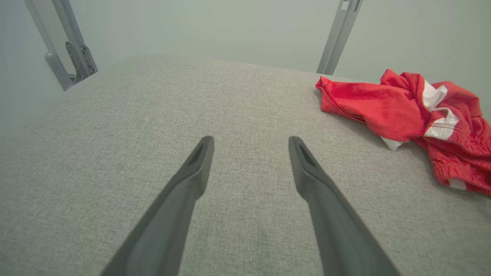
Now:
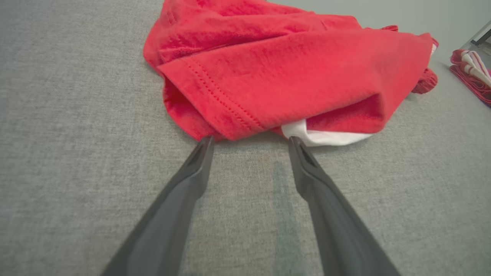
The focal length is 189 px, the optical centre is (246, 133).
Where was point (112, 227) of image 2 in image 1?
[283, 210]
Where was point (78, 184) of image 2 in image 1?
[264, 186]
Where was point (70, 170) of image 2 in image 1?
[259, 179]
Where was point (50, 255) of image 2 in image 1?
[258, 217]
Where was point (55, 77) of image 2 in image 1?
[240, 132]
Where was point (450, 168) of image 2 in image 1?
out of view
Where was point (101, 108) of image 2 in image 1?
[266, 150]
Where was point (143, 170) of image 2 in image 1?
[292, 185]
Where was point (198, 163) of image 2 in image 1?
on the gripper
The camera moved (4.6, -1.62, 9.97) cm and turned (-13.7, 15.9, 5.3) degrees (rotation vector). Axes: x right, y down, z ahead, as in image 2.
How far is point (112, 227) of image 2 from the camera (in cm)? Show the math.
Same point in image 1: (283, 210)
Lens distortion: small
Corrected for the turn = (283, 210) rotated by (13.7, -15.9, -5.3) degrees = (234, 159)
Disparity in x = 234 - 112 = 122 px
Pixels from centre = 234 - 246 = -12 px
Depth = (focal length * move right - pixels from centre * move ahead) / disparity = (189 * 4.6 - (-12) * 9.97) / 122 = (869.4 - (-119.64)) / 122 = 989.04 / 122 = 8.1 cm
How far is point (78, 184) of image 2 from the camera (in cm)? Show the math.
Same point in image 1: (264, 186)
Lens distortion: too large to triangulate
Estimated depth ~ 8.2 cm
